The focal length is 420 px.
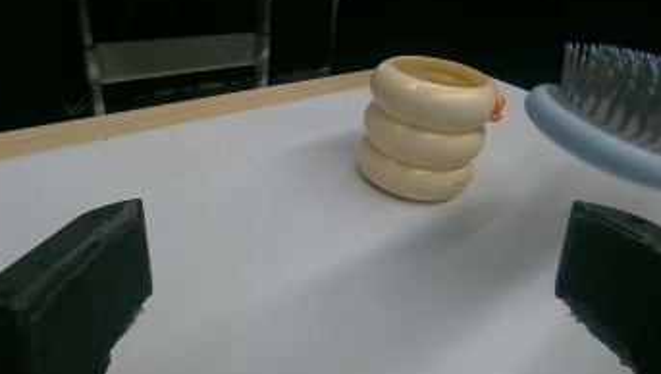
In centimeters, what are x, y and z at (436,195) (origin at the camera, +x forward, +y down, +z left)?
(34.4, 0.7, -8.6)

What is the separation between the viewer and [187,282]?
0.789ft

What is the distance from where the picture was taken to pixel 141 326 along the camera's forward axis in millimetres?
210

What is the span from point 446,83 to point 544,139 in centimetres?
21.6

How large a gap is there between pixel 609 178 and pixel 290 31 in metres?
2.164

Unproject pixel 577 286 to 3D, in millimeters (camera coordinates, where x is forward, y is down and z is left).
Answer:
(84, 20, -49)

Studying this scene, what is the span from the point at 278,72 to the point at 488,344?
7.790 ft

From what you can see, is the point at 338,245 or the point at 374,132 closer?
the point at 338,245

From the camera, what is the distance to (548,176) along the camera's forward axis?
432 mm

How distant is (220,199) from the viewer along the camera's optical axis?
1.041 feet

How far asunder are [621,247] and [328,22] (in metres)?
2.622

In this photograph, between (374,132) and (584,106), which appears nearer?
(584,106)

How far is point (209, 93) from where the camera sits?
2.113 m

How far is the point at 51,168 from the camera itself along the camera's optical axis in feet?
1.047

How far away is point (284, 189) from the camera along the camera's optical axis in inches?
13.42

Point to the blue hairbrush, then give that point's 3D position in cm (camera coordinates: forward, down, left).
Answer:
(638, 120), at (16.0, -2.5, -11.6)

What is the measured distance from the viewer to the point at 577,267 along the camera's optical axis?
8.4 cm

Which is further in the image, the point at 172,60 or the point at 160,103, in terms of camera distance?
the point at 160,103
